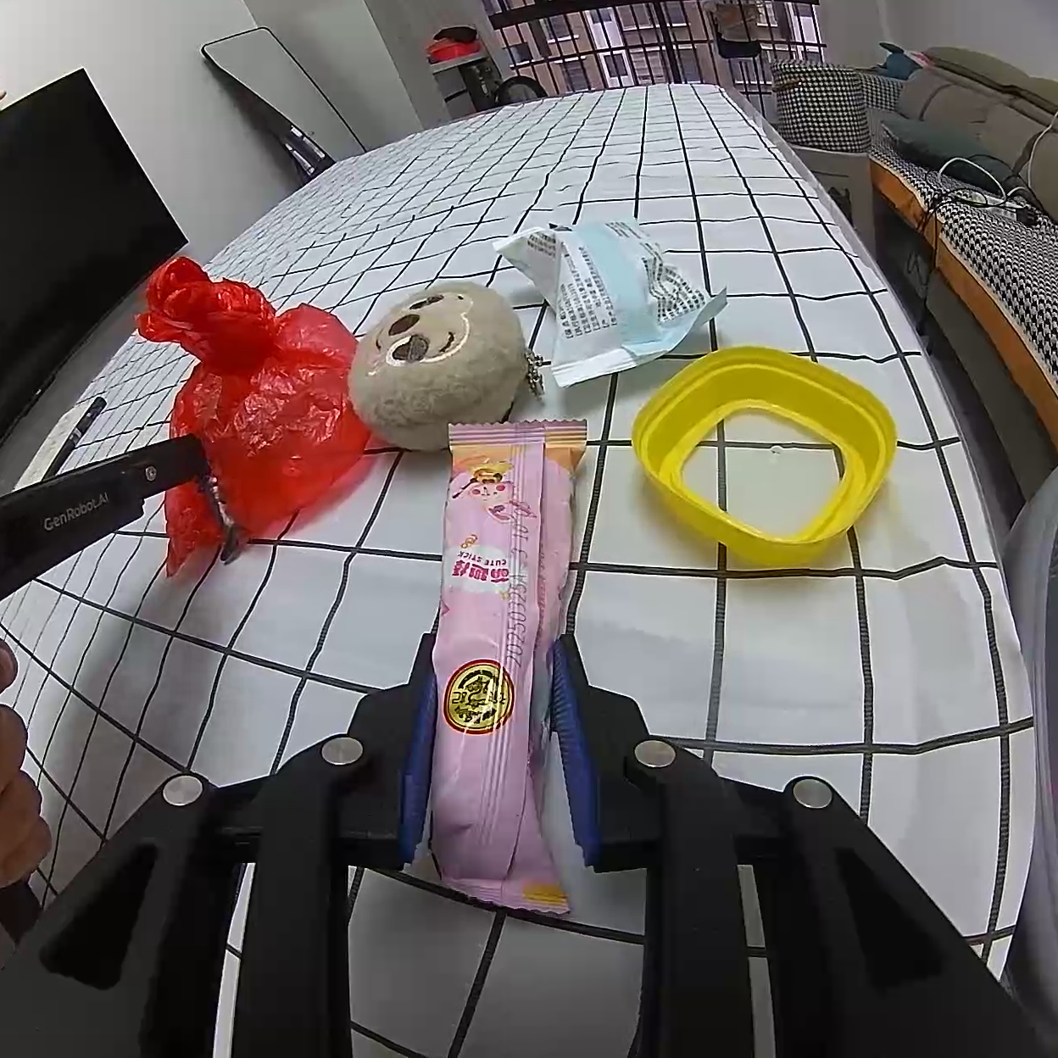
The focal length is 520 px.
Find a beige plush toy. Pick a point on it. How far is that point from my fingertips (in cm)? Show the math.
Where the fingertips would meet: at (500, 679), depth ≈ 12.9 cm
Beige plush toy: at (443, 364), depth ≈ 16.1 cm
Ahead = object depth - fingertip depth = 16.1 - 12.9 = 3.2 cm
Right of the fingertips ≈ -1.8 cm
Down from the fingertips ≈ -9.2 cm
Distance = √(ahead² + right² + down²) = √(3.2² + (-1.8)² + (-9.2)²) = 9.9 cm
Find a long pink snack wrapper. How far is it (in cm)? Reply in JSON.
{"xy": [505, 584], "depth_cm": 11.2}
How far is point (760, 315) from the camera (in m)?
0.182
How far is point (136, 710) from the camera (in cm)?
16.5
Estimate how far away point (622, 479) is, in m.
0.156
